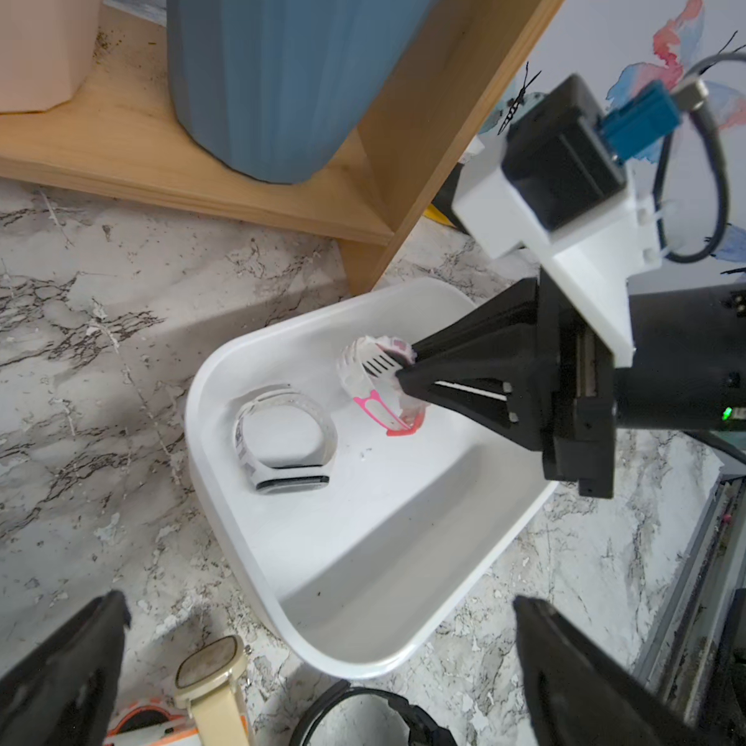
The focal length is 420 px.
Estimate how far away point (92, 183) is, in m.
0.22
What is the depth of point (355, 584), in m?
0.25
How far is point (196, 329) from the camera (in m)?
0.29
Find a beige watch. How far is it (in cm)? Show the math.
Location: (209, 692)
Endpoints: (175, 692), (241, 690)
Apparent size = sqrt((241 - 175)**2 + (692 - 690)**2) = 66 px
Real size ~ 2.8 cm
Distance = focal length * real size / apparent size = 420 * 2.8 / 66 = 17.8 cm
